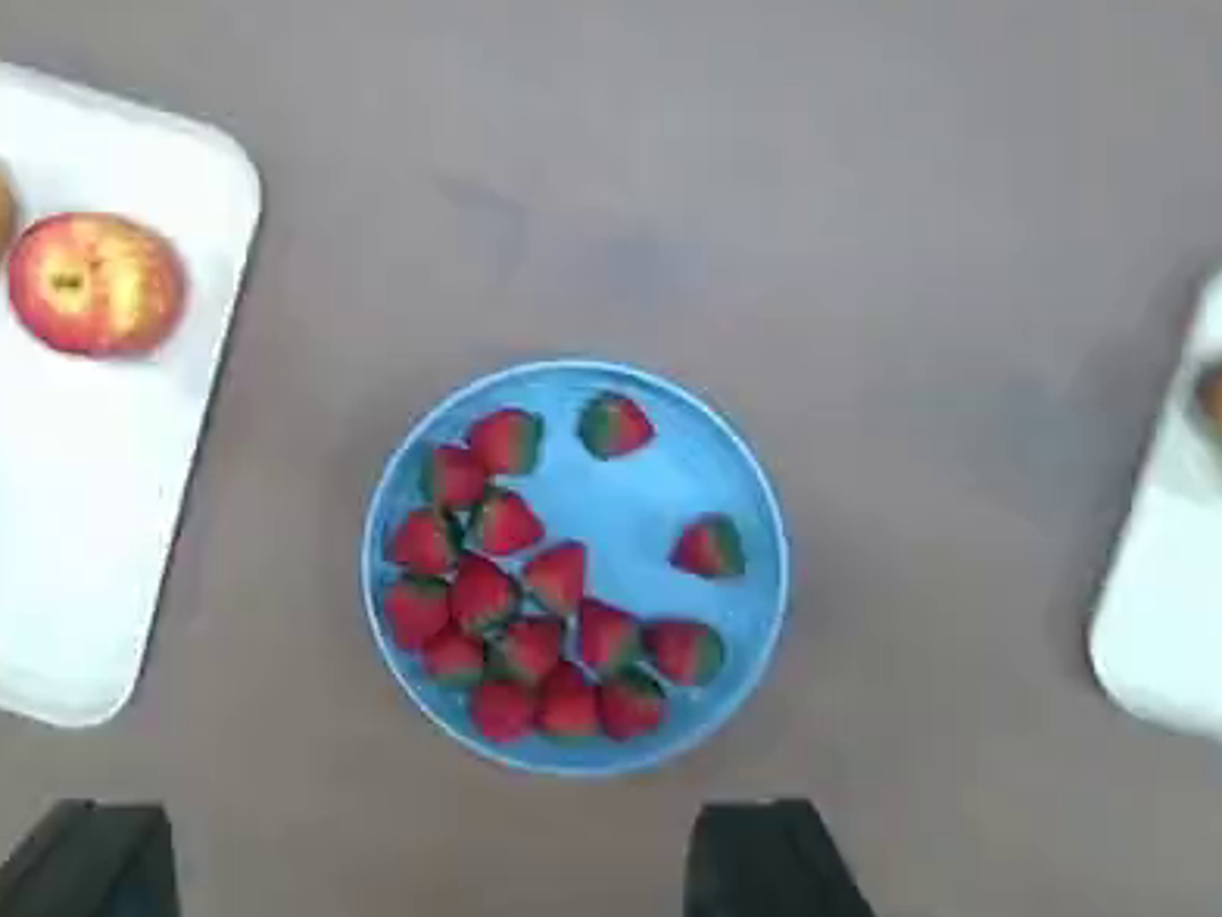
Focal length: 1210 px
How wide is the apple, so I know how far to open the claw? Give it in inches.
3.0 inches
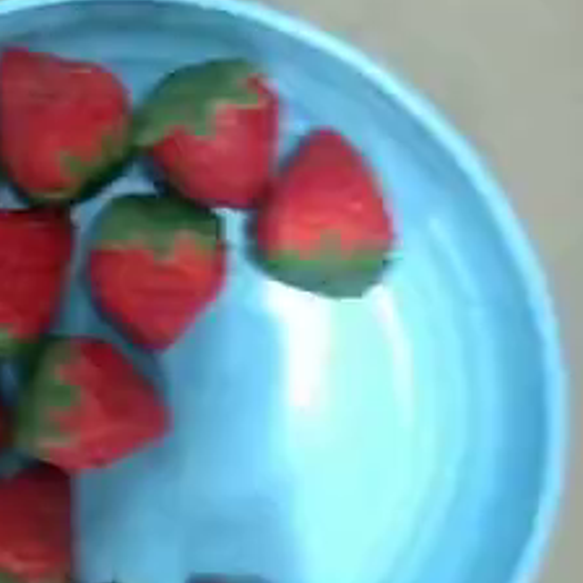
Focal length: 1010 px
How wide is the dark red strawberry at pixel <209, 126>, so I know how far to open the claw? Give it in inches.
1.1 inches
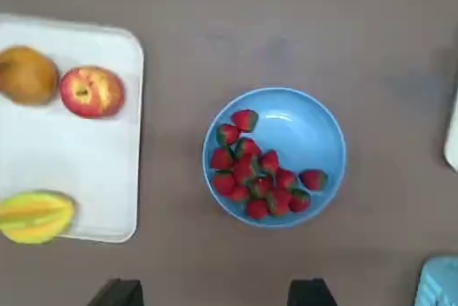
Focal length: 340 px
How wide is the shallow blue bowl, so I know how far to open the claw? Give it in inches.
7.8 inches
